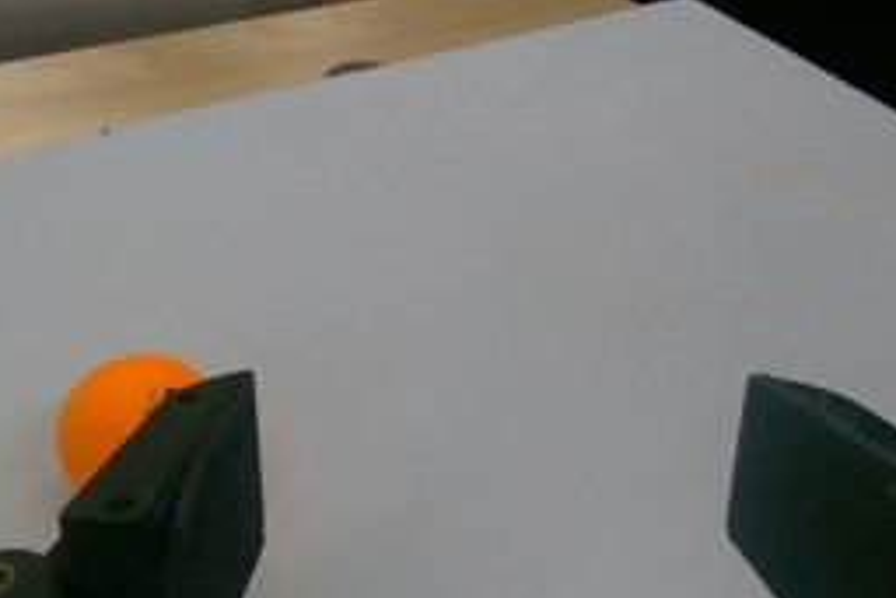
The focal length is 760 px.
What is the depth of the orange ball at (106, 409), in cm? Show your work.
True size ≈ 3.2 cm
Edges: (57, 453), (165, 358)
Size in pixels = sqrt((165 - 57)^2 + (453 - 358)^2) = 144 px
Distance = focal length * true size / size in pixels = 760 * 3.2 / 144 = 16.9 cm
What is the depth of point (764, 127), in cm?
38.9
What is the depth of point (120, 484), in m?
0.074
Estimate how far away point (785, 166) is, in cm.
36.6
